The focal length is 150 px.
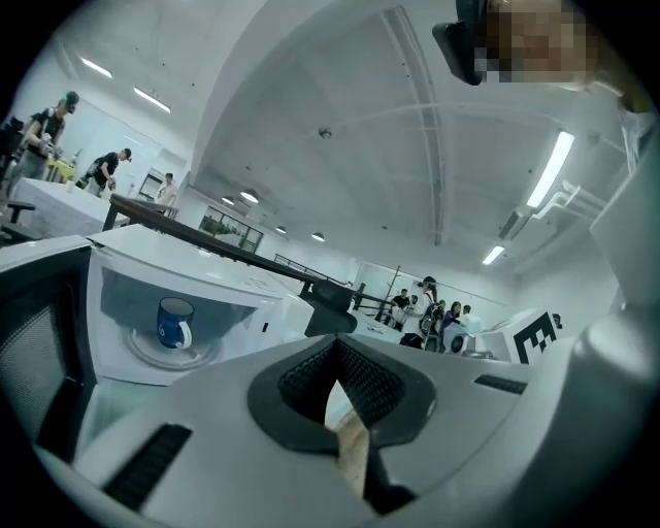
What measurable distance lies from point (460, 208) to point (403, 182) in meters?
1.384

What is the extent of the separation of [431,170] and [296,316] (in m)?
3.157

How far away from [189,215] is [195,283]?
20.971 ft

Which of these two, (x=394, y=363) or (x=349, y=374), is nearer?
(x=394, y=363)

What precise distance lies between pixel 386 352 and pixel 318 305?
3.151ft

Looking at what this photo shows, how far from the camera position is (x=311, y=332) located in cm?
86.4

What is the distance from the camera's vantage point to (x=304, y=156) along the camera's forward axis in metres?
3.093

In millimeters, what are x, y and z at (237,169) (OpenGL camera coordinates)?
(-2866, 2806, -3918)

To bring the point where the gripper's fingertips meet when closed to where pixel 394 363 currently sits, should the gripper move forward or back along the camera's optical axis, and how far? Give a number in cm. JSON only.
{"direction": "back", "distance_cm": 4.5}

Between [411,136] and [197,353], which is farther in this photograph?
[411,136]

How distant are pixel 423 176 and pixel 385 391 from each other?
3.444 m

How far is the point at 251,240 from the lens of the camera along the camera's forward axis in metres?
5.235

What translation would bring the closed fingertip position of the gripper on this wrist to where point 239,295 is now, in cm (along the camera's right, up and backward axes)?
(-17.4, -0.8, -14.5)

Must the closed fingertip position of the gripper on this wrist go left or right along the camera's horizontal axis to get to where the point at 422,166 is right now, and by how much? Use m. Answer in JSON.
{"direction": "right", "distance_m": 1.606}

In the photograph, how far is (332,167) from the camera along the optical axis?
3272mm

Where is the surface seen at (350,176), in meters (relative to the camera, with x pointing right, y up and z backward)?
(0.426, 2.010, -3.409)

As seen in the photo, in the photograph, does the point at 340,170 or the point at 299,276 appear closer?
the point at 299,276

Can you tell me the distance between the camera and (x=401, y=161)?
242.5 centimetres

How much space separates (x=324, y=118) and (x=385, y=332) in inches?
128.28

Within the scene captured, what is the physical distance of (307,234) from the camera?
228.28 inches

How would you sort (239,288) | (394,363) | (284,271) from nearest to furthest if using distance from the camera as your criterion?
(394,363)
(239,288)
(284,271)

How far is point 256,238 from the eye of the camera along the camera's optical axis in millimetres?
5314

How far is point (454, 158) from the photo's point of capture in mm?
1755

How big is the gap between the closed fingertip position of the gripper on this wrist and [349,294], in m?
0.796

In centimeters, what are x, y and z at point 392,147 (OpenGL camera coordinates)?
(103.6, 195.9, -223.6)

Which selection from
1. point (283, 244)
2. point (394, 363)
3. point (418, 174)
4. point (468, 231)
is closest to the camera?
point (394, 363)

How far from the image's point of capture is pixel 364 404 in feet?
0.232
